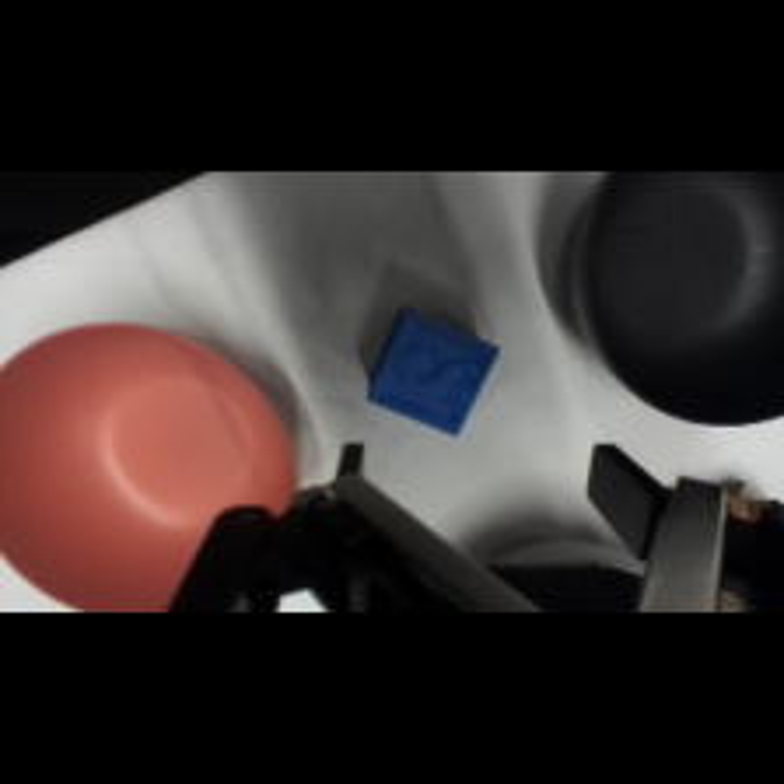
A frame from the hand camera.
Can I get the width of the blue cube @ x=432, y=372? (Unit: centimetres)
The blue cube @ x=432, y=372: about 5.7 centimetres.

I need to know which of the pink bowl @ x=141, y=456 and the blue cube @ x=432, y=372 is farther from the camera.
Looks like the pink bowl.

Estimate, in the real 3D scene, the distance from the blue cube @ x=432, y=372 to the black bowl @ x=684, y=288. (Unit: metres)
Roughly 0.175 metres in a straight line.

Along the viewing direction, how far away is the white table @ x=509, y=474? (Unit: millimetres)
Approximately 290 millimetres.

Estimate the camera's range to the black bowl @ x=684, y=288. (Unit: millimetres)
The camera is 266 millimetres from the black bowl @ x=684, y=288.

